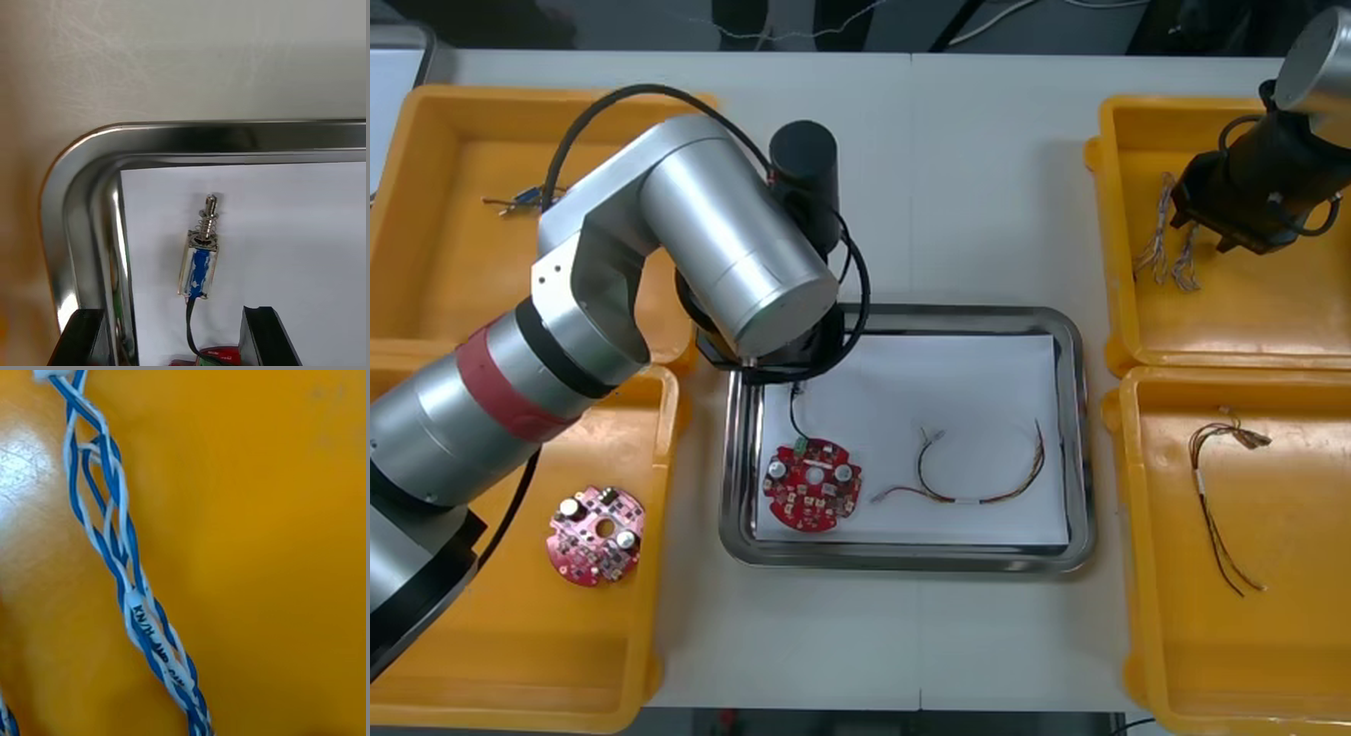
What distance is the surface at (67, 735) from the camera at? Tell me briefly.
4.6 in, roughly.
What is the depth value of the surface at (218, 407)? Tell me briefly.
Roughly 3.6 in from the viewpoint.
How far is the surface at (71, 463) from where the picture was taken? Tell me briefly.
About 3.7 in from the camera.
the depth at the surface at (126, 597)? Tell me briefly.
3.8 in or so.
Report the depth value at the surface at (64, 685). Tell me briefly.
About 4.5 in.
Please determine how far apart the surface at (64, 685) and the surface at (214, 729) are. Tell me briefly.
Straight line: 1.3 in.
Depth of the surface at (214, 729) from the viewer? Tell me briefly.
Depth: 4.5 in.
